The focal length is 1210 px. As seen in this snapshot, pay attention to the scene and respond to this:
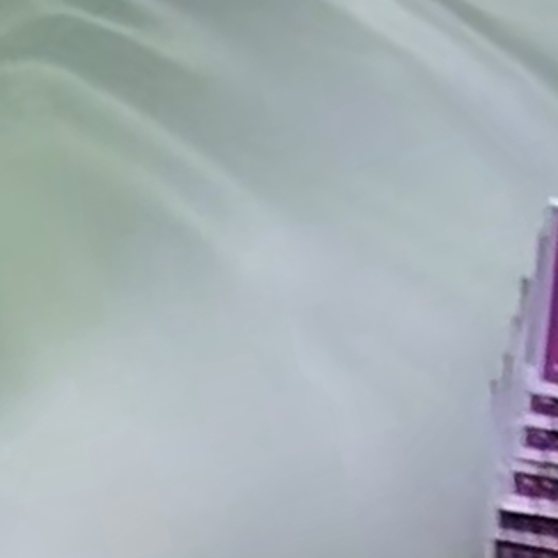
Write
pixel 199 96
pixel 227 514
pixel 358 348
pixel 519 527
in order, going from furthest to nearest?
pixel 199 96
pixel 358 348
pixel 227 514
pixel 519 527

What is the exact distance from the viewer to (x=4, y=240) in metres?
0.543

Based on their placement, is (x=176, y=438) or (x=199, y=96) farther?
(x=199, y=96)

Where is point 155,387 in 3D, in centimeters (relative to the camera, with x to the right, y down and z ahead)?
(-5.0, 4.4, 48.7)

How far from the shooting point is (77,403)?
1.579 ft

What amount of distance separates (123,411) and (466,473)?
0.136 metres

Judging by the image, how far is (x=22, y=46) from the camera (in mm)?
652

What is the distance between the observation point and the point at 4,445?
46.5 cm

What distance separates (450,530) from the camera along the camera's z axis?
1.434 feet

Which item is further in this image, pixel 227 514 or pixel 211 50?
pixel 211 50

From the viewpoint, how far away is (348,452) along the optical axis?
0.463 meters

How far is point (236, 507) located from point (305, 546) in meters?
0.030

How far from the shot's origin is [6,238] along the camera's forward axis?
1.785ft

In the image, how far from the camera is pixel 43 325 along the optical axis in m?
0.509

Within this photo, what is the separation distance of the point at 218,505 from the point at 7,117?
258 mm

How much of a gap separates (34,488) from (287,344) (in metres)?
0.121

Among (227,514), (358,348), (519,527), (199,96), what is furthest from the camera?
(199,96)

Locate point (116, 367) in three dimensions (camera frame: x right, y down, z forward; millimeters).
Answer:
(-67, 36, 493)

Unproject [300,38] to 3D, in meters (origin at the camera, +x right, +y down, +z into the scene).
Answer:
(0.010, -0.129, 0.667)

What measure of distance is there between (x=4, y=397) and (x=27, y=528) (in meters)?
0.065

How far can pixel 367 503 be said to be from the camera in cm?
44.7

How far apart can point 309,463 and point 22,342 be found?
0.440ft

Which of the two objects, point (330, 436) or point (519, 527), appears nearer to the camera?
point (519, 527)
